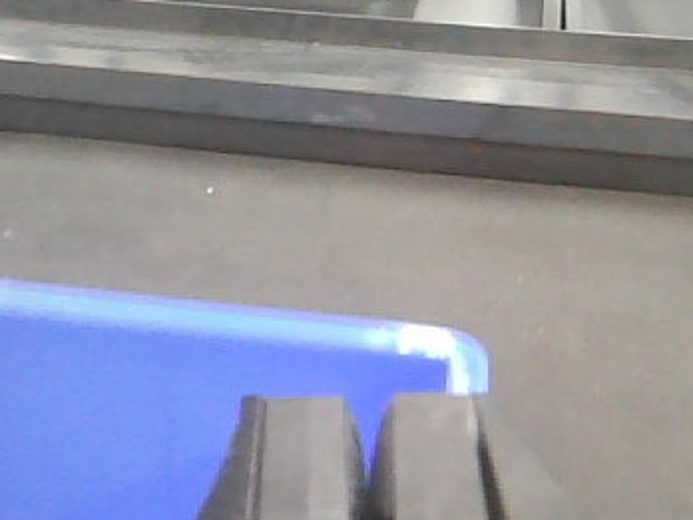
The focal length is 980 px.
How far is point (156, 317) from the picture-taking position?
1.542 feet

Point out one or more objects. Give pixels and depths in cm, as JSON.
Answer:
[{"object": "dark metal rail", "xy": [313, 86], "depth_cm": 91.1}, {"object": "bin", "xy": [18, 427], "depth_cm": 51.1}]

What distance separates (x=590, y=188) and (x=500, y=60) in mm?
220

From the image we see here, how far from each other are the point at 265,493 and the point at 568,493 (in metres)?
0.546

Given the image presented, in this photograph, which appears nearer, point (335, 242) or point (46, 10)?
point (335, 242)

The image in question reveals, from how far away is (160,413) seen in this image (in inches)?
19.36

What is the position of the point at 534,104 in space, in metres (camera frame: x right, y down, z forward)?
(0.169, -0.140, 0.879)

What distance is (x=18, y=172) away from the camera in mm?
935

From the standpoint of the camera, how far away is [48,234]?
0.841 m

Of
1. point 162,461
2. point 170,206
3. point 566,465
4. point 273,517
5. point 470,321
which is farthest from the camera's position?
point 170,206

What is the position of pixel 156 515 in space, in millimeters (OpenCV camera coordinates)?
(-99, 132, 527)

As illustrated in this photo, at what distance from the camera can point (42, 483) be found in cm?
52.8

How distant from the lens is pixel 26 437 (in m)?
0.514

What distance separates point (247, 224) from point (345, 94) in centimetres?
15.8

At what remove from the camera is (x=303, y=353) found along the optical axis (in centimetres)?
46.2

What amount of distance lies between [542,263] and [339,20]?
0.412 m

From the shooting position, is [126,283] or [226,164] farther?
[226,164]

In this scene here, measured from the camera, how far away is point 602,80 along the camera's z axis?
1.014 meters
